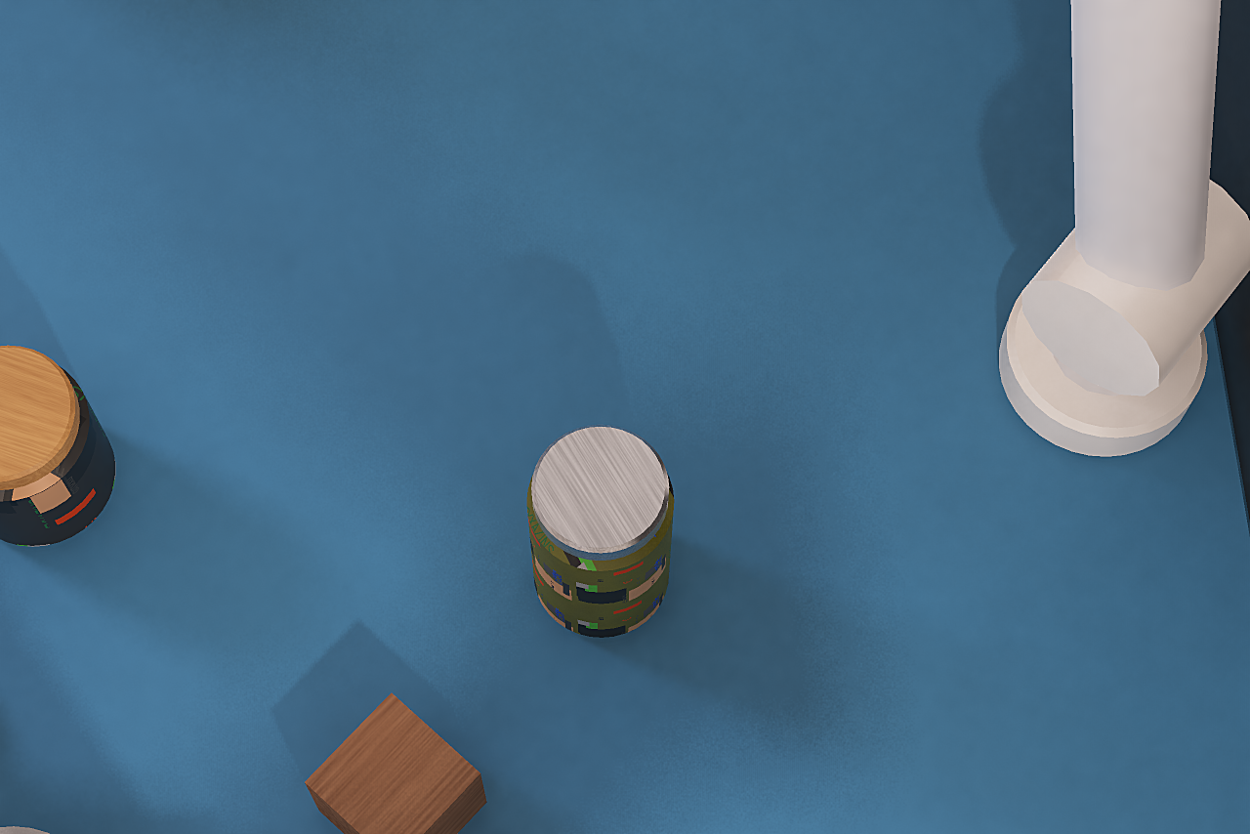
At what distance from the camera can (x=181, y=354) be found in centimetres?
126.9

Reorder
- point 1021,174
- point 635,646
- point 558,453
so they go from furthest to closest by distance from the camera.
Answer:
point 1021,174 → point 635,646 → point 558,453

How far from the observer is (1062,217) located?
130.5 cm

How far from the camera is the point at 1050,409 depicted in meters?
1.22

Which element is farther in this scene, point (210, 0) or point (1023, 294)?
point (210, 0)

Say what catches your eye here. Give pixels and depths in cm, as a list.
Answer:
- jar [601, 530]: 108.9 cm

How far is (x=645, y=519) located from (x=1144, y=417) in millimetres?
299

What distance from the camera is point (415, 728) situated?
1.13 m

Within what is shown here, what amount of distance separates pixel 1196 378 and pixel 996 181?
17.0cm

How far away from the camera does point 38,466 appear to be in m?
1.14

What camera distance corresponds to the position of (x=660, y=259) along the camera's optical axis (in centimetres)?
129.4

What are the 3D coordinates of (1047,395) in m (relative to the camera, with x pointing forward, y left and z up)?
(1.225, -0.225, 0.012)

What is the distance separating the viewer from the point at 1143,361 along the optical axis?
1.13 m

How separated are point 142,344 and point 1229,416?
0.60 metres

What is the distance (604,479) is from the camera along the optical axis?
3.607 ft

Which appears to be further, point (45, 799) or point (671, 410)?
point (671, 410)

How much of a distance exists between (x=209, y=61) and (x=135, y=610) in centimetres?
33.7

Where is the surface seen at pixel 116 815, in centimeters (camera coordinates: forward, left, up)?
(117.0, 25.9, -20.3)
